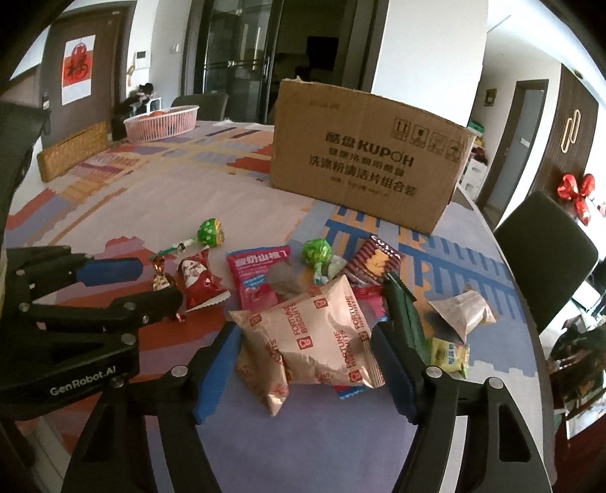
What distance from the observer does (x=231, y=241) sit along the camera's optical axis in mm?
214

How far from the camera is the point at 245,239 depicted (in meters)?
0.219

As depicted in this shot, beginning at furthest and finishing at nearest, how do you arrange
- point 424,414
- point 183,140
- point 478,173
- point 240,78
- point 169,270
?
point 478,173, point 240,78, point 183,140, point 169,270, point 424,414

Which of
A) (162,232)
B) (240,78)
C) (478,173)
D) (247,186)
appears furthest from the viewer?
(478,173)

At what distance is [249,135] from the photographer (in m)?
0.533

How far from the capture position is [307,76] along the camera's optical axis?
98.10 inches

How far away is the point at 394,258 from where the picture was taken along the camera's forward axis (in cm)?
21.6

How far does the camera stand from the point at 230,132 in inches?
21.89

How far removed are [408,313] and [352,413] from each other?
7.4 centimetres

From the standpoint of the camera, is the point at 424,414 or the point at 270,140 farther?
the point at 270,140

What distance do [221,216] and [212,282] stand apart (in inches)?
4.36

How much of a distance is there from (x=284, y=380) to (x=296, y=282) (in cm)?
8.0

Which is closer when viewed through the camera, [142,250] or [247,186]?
[142,250]

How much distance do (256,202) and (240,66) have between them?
1.741 meters

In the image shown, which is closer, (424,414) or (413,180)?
(424,414)

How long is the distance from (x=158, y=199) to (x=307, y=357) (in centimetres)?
28.3

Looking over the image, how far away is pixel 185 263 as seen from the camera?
161 mm

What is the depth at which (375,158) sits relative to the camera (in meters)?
0.234

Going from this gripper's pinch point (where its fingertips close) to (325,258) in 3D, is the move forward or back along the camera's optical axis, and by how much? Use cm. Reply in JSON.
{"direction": "forward", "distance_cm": 6.1}

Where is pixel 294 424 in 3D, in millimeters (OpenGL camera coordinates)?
(-7, -91, -108)

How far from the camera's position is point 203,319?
0.149 meters

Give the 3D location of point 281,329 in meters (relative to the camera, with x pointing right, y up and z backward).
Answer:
(-0.012, -0.032, -0.107)

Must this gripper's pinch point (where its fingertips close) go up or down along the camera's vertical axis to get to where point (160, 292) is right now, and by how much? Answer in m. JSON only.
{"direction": "up", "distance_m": 0.018}

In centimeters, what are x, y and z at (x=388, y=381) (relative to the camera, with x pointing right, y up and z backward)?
(3.4, -4.9, -8.3)

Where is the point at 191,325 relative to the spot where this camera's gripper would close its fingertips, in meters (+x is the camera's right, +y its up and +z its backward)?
(-0.080, -0.008, -0.014)

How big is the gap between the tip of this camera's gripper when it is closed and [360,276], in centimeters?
7.1

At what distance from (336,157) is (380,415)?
0.251 meters
